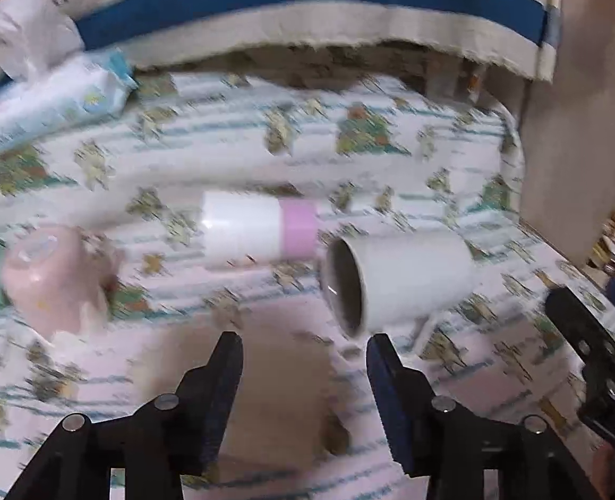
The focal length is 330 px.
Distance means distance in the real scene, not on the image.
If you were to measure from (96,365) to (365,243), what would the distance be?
241 mm

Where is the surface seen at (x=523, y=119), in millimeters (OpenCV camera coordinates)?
(361, -218, 425)

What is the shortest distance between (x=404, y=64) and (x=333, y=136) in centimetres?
27.4

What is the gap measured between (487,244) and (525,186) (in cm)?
16.3

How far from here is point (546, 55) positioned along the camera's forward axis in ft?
1.038

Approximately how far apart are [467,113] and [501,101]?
0.414 feet

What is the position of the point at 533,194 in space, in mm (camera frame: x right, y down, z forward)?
(375, -93, 442)

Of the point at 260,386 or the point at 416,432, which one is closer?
the point at 416,432

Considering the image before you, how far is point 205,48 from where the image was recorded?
314 millimetres

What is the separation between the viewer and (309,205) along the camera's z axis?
0.316 meters

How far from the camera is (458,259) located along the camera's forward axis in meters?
0.250

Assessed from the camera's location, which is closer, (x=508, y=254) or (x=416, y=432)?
(x=416, y=432)

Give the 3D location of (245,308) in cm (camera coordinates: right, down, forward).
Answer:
(-5.6, 5.3, 28.8)

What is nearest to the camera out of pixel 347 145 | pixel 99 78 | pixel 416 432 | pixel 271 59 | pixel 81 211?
pixel 416 432

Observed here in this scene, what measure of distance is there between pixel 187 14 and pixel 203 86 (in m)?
0.098

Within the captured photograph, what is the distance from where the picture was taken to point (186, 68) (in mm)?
374

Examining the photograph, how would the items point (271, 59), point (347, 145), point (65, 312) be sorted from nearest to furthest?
point (65, 312), point (347, 145), point (271, 59)

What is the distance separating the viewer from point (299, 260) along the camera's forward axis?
0.327 m

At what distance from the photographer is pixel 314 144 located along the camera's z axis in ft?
1.134

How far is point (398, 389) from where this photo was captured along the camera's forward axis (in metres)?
0.086

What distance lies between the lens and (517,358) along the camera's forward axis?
250 mm

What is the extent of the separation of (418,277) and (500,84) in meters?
0.436

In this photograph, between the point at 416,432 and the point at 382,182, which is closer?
the point at 416,432
